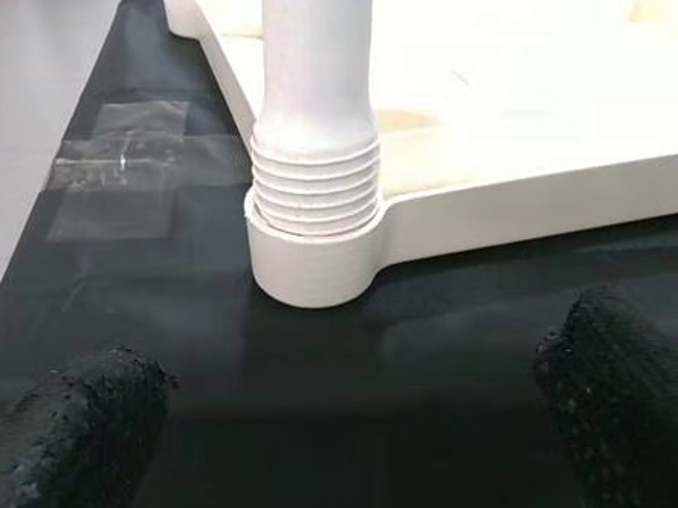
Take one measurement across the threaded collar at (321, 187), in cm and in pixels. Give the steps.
True size ≈ 4.5 cm
Edge pixels: (253, 189), (377, 186)
Apparent size = √((377 − 253)² + (189 − 186)²) = 124 px
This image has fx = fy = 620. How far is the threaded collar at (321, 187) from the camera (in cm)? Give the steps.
Distance from the camera = focal length × true size / apparent size = 620 × 4.5 / 124 = 22.5 cm
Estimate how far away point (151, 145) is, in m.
0.36
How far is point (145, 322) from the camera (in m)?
0.25
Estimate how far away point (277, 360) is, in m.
0.23
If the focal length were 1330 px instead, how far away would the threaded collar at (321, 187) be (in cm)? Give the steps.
Distance from the camera = focal length × true size / apparent size = 1330 × 4.5 / 124 = 48.3 cm
